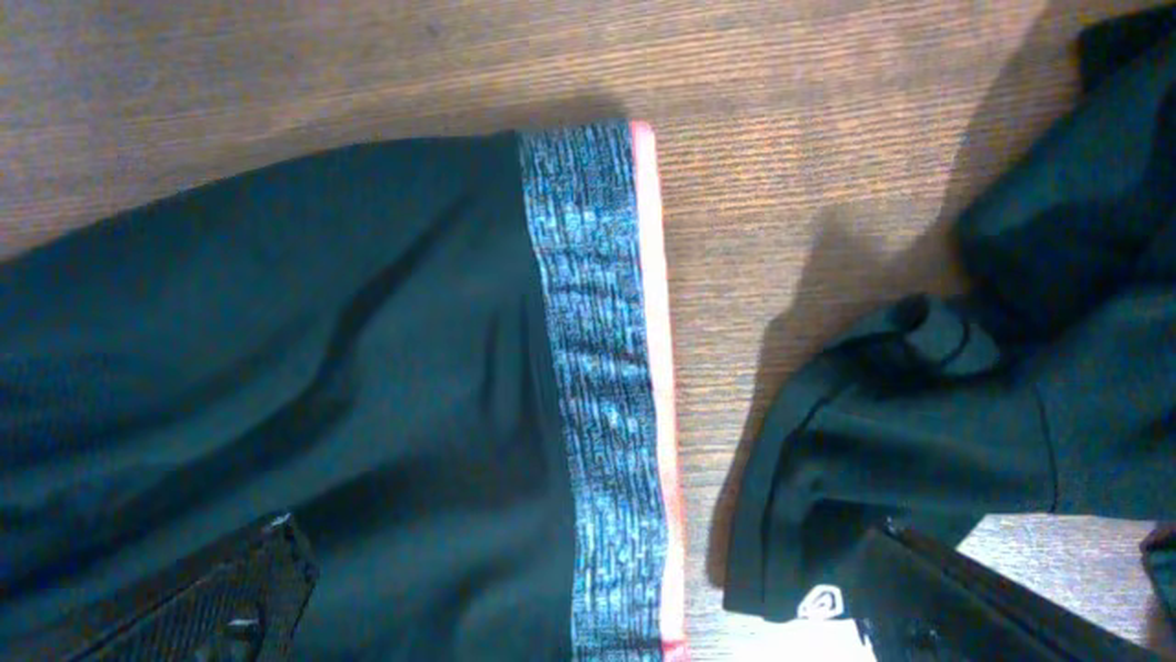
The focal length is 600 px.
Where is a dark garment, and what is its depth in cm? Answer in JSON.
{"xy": [982, 405], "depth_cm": 18.3}
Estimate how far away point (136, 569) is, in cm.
24.1
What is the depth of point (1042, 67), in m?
0.213
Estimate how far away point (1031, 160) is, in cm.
20.0
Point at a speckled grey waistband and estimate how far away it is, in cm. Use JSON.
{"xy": [577, 159], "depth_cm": 21.1}
